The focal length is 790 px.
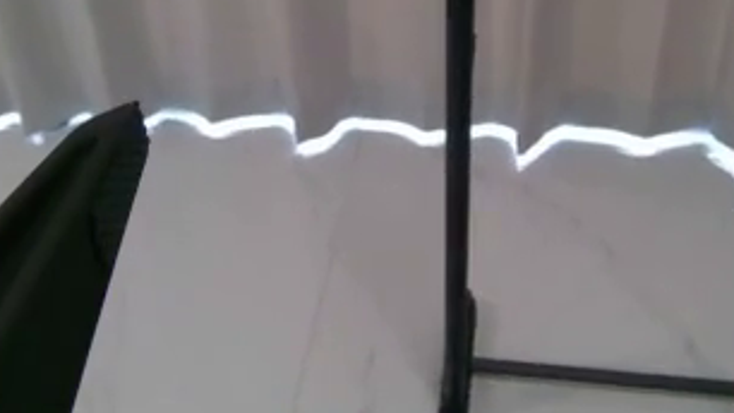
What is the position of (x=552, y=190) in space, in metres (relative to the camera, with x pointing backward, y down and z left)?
(-1.348, -0.029, -0.327)

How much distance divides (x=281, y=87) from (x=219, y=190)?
24.1 cm

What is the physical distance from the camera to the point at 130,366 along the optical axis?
3.494 feet

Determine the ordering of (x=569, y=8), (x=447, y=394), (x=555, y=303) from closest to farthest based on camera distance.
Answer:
(x=447, y=394)
(x=555, y=303)
(x=569, y=8)

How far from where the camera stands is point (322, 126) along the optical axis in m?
1.482

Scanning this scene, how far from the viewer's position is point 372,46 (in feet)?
4.669

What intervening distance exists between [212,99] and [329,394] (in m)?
0.710

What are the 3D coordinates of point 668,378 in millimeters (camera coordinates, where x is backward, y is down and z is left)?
(-1005, 220, -390)

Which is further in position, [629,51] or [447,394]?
[629,51]

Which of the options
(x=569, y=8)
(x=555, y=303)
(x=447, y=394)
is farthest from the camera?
(x=569, y=8)

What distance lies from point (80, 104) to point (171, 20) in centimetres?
24.8

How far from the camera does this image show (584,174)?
138.3 centimetres

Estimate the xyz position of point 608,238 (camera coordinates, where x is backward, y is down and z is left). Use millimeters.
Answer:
(-1240, 51, -389)

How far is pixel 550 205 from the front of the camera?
4.303 ft

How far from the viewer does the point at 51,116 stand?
152.3 centimetres

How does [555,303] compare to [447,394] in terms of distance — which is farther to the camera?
[555,303]

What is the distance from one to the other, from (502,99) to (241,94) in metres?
0.501

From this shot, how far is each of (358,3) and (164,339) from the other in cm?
66.9

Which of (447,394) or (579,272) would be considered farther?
(579,272)

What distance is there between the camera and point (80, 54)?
1.449 metres

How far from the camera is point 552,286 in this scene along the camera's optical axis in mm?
1161

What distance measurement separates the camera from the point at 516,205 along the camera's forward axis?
131.5 centimetres

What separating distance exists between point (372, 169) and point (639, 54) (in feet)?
1.703
